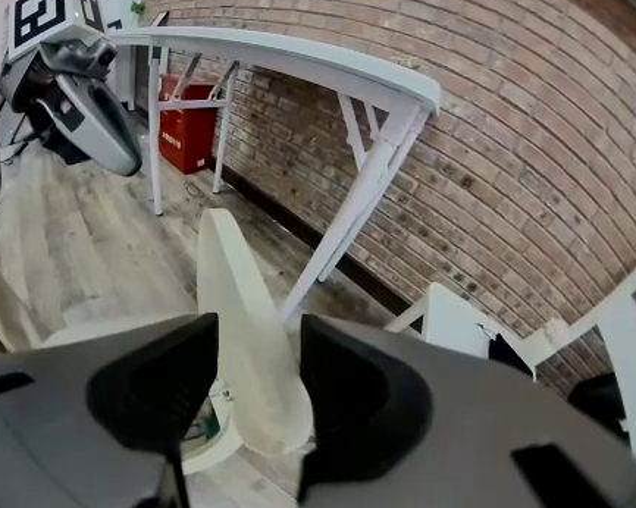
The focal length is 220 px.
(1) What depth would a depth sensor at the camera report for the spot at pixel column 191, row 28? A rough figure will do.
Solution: Roughly 18 cm.
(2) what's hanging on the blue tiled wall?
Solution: The wall is brick, not blue tile.
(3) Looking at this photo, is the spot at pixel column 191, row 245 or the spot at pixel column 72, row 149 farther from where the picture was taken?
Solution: Farther: the spot at pixel column 191, row 245
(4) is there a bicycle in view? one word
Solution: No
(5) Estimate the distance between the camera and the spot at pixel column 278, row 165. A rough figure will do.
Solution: Close to 95 cm.
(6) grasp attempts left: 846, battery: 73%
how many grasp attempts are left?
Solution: There are 846 grasp attempts left.
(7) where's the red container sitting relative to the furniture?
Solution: It's on the floor under the white table, near the wall.
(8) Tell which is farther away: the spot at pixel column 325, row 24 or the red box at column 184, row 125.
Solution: The more distant is the red box at column 184, row 125.
